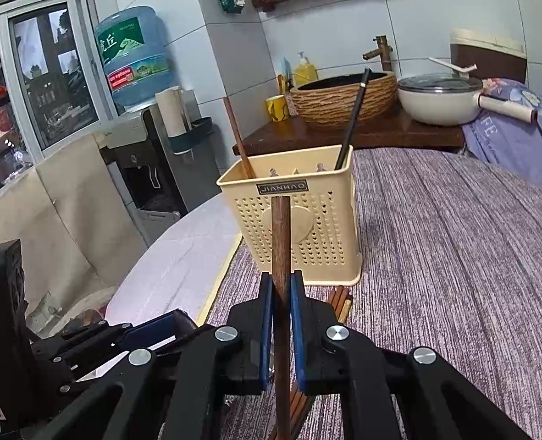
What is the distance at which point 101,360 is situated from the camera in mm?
156

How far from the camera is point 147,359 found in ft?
0.225

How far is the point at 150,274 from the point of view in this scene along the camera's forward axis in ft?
1.517

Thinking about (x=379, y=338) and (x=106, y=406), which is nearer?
(x=106, y=406)

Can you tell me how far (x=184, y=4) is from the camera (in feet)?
2.625

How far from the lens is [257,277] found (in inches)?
15.35

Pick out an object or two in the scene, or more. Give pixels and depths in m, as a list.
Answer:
- wooden chopstick (282, 237): 0.113 m

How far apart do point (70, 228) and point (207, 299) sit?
91.7 centimetres

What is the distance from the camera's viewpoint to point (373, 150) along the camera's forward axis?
64.2 centimetres

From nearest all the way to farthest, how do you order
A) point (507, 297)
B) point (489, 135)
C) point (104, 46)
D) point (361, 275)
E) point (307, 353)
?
point (307, 353) → point (507, 297) → point (361, 275) → point (489, 135) → point (104, 46)

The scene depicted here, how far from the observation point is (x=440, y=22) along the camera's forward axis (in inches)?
29.71

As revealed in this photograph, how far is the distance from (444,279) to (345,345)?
0.926 feet

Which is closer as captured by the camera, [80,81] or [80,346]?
[80,346]

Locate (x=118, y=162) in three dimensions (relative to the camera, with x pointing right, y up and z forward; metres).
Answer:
(-0.654, 0.239, 1.059)

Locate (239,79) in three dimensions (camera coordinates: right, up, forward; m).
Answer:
(-0.132, 0.557, 1.025)

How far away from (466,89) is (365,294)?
652mm

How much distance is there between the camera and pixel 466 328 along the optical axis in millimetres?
221

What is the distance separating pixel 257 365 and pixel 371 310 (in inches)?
10.02
